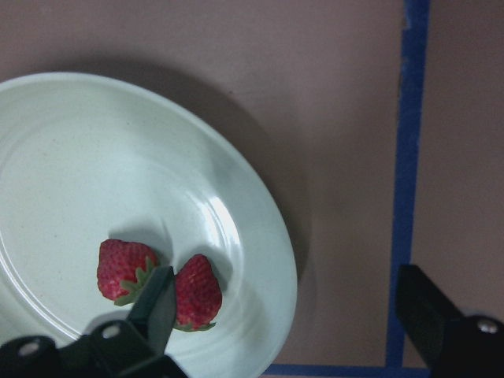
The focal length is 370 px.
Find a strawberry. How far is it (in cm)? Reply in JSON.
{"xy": [197, 285], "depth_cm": 18.6}
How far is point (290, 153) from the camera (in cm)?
17.4
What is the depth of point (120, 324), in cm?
10.3
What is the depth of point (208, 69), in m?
0.163
